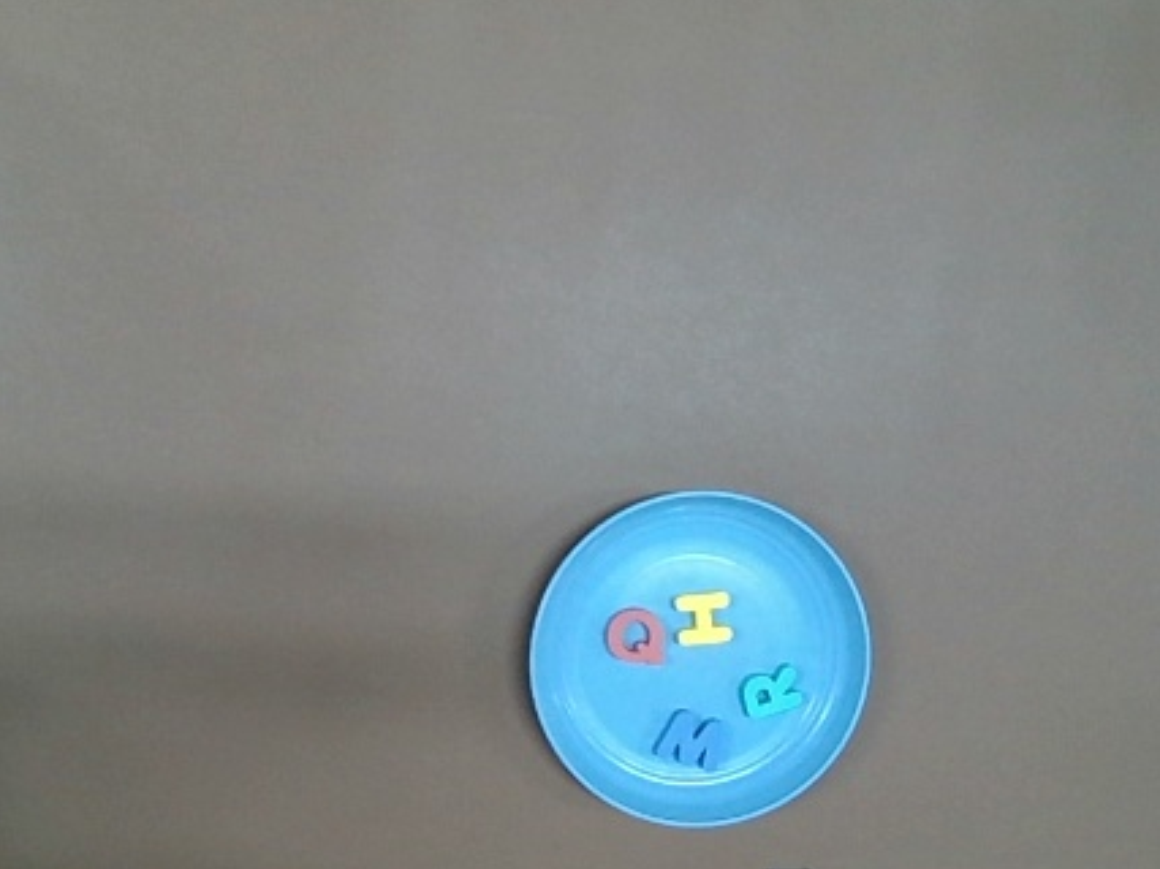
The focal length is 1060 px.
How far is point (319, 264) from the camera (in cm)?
60.0
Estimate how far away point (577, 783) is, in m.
0.633
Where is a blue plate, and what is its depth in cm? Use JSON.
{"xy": [702, 625], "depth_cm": 61.6}
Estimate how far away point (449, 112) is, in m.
0.594
